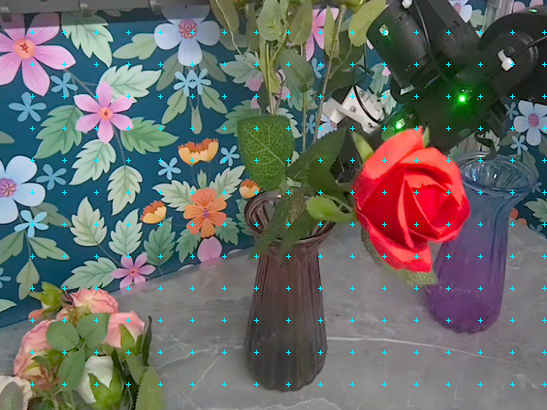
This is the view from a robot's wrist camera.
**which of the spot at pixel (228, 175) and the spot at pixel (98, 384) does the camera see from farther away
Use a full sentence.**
Comparing how far the spot at pixel (228, 175) and the spot at pixel (98, 384) are from the camera, the farther is the spot at pixel (228, 175).

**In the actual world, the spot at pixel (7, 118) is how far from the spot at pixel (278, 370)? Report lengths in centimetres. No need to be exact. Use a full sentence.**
The estimated distance from the spot at pixel (278, 370) to the spot at pixel (7, 118) is 42 centimeters.

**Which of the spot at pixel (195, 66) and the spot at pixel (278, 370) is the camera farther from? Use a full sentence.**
Of the spot at pixel (195, 66) and the spot at pixel (278, 370), the camera is farther from the spot at pixel (195, 66).

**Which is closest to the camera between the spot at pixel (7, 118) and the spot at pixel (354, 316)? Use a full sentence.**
Comparing how far the spot at pixel (7, 118) and the spot at pixel (354, 316) are from the camera, the nearer is the spot at pixel (7, 118).

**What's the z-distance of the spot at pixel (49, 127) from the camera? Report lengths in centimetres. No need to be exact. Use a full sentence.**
The spot at pixel (49, 127) appears at a camera distance of 57 centimeters.

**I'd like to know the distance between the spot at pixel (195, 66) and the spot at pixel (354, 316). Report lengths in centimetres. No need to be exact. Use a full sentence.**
The distance of the spot at pixel (195, 66) from the spot at pixel (354, 316) is about 40 centimeters.

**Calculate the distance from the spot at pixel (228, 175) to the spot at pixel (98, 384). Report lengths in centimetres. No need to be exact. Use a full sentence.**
The straight-line distance between the spot at pixel (228, 175) and the spot at pixel (98, 384) is 33 centimeters.

